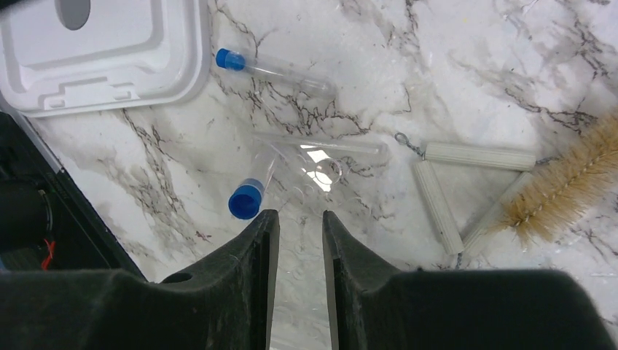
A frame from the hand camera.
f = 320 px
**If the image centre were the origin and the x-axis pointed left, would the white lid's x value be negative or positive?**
Positive.

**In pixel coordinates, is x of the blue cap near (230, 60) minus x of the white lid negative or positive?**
Positive.

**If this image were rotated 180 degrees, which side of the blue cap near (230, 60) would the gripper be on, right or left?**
Left.

